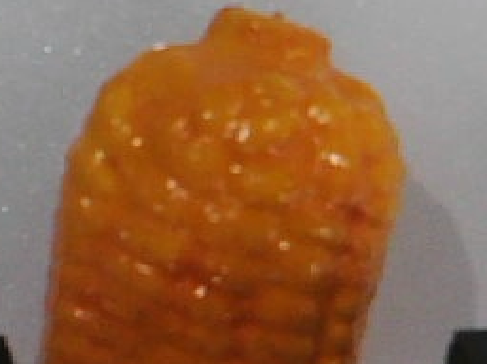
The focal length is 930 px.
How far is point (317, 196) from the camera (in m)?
0.108
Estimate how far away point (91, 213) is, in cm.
11.1
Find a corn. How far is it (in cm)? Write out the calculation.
Location: (234, 179)
Edges: (50, 308), (357, 348)
Span in the image = √((357 − 50)² + (348 − 308)²) = 310 px
Physical span ≈ 3.8 cm
Depth = focal length × physical span / span in the image = 930 × 3.8 / 310 = 11.4 cm
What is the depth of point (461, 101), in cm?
15.0
